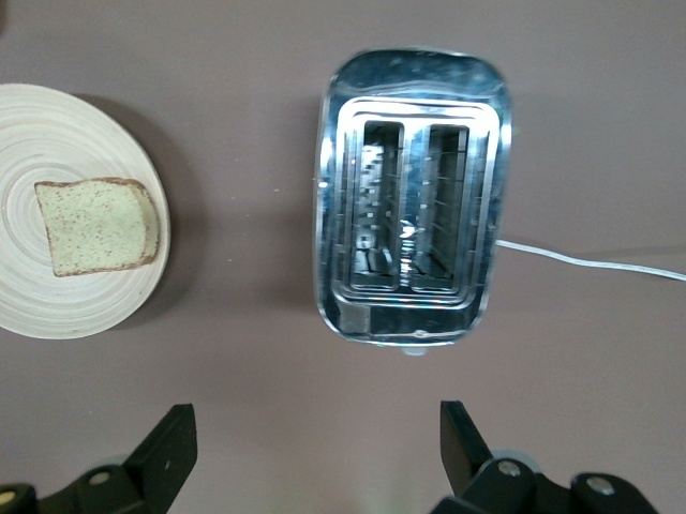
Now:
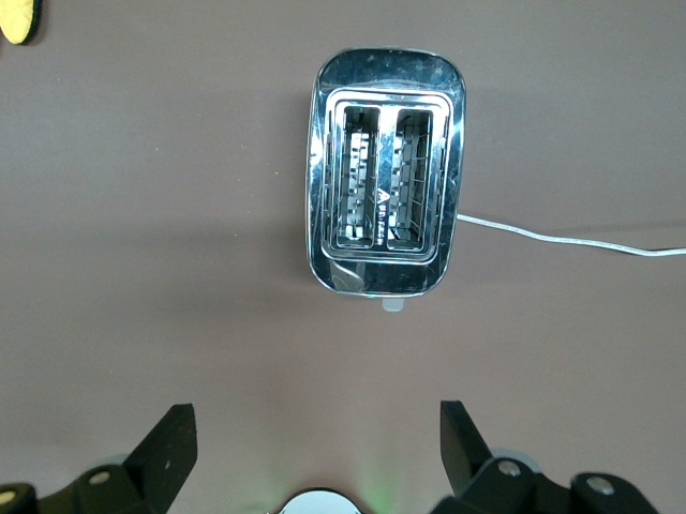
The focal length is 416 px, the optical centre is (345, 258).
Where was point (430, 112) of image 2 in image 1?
[466, 127]
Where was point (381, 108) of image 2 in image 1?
[406, 122]
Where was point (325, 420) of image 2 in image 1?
[331, 463]
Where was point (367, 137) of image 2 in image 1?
[381, 151]
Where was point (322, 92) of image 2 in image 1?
[335, 102]
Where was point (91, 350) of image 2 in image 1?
[67, 389]
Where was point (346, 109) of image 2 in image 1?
[366, 124]
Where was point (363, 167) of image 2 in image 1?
[376, 185]
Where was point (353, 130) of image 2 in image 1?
[366, 142]
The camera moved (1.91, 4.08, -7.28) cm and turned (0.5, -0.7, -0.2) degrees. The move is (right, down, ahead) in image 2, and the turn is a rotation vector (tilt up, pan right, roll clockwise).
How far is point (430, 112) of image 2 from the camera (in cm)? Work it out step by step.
In image 1: (466, 127)
Lens distortion: small
With the camera's turn undone = (466, 127) rotated by (-0.5, 0.7, 0.2) degrees = (472, 131)
Parallax in x = 472 - 430 = 42 px
Pixels from centre = 472 - 345 = 127 px
Depth = (focal length * move right - pixels from centre * move ahead) / parallax = (416 * 1.91 - 127 * (-7.28)) / 42 = (794.56 - (-924.56)) / 42 = 1719.12 / 42 = 40.9 cm
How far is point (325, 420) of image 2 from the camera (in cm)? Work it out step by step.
In image 1: (331, 463)
Lens distortion: small
With the camera's turn undone = (331, 463) rotated by (-0.5, 0.7, 0.2) degrees = (335, 467)
Parallax in y = 467 - 420 = 47 px
Pixels from centre = 467 - 258 = 209 px
Depth = (focal length * move down - pixels from centre * move ahead) / parallax = (416 * 4.08 - 209 * (-7.28)) / 47 = (1697.28 - (-1521.52)) / 47 = 3218.8 / 47 = 68.5 cm
